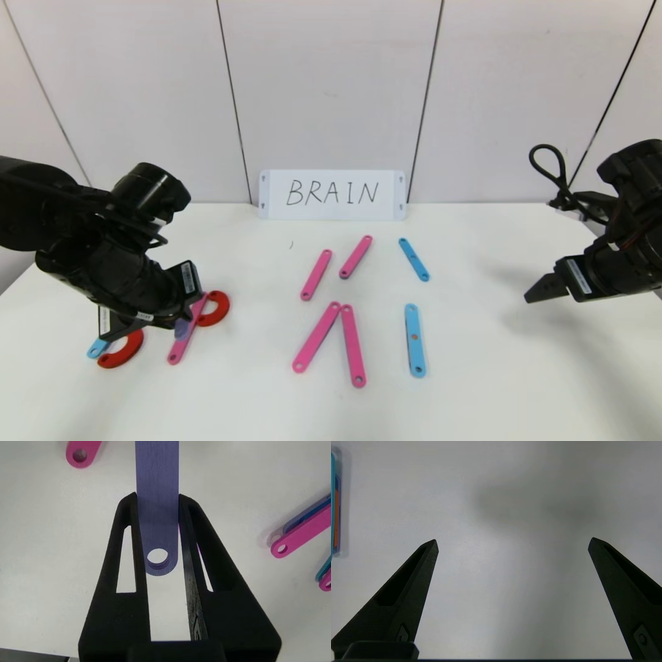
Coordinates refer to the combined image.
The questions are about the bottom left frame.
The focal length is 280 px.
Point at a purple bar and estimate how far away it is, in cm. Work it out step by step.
Pixel: (156, 470)
Opposite edges: (136, 469), (178, 469)
Apparent size = 178 - 136 = 42 px
Actual size ~ 1.8 cm
Depth = focal length * actual size / apparent size = 280 * 1.8 / 42 = 12.0 cm
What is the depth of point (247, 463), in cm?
21.0
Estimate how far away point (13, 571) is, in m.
0.21
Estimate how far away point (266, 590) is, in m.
0.28
